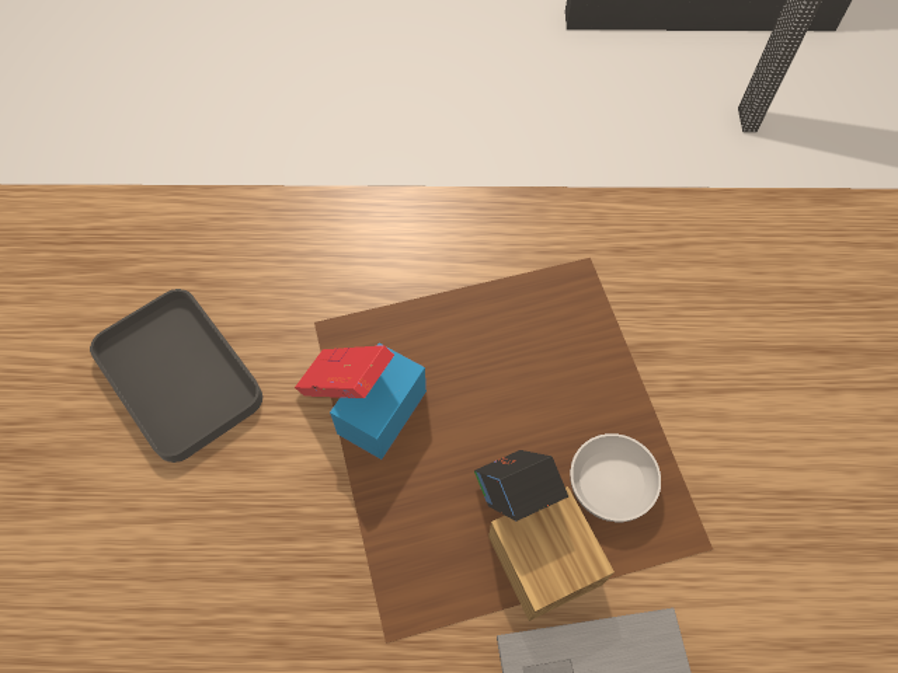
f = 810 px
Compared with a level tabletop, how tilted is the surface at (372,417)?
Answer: 0°
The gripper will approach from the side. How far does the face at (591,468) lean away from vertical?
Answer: 88°
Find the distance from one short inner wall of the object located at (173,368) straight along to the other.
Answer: 16.2 cm
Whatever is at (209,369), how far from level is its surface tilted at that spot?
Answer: 0°
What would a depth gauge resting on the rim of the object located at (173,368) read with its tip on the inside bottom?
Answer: 1.5 cm
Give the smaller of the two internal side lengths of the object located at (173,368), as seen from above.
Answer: 11.2 cm
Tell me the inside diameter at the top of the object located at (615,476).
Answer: 8.1 cm
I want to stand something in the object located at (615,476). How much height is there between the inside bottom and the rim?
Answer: 1.9 cm
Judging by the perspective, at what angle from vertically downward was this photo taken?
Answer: 27°
